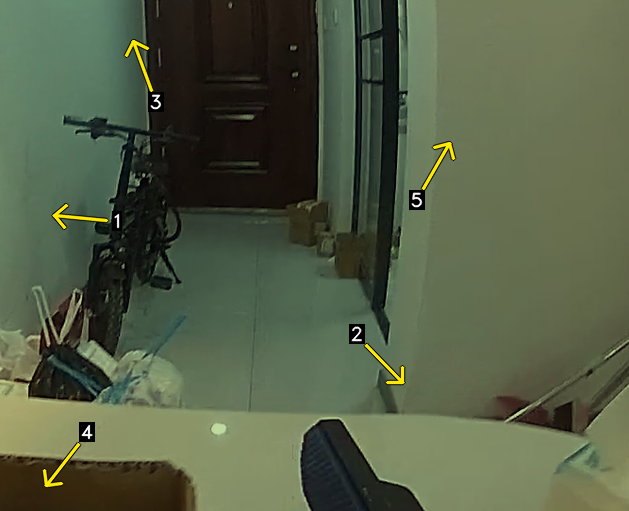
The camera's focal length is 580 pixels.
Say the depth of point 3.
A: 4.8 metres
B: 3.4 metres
B
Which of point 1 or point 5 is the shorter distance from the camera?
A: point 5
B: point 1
A
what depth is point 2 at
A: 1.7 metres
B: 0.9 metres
A
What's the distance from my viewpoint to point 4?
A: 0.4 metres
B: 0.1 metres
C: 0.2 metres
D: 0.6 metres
C
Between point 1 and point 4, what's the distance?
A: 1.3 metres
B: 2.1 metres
B
